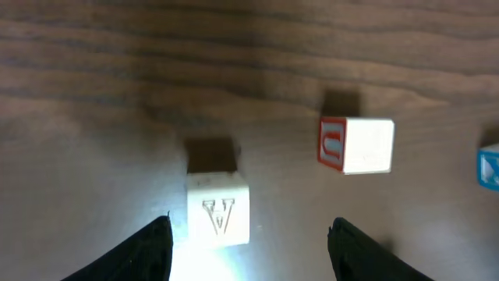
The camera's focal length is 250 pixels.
Q: For alignment with the small whitish printed cube @ (x=487, y=159), what lateral step should the arm take in millimetres?
A: right by 183
Q: How far would my fingertips travel in a straight line to get to the whitish block @ (x=217, y=190) in millimetres? Just the number.
A: 31
Q: How far forward until the jaws are level with the small whitish printed cube @ (x=487, y=159) in millimetres? Just the number.
A: 97
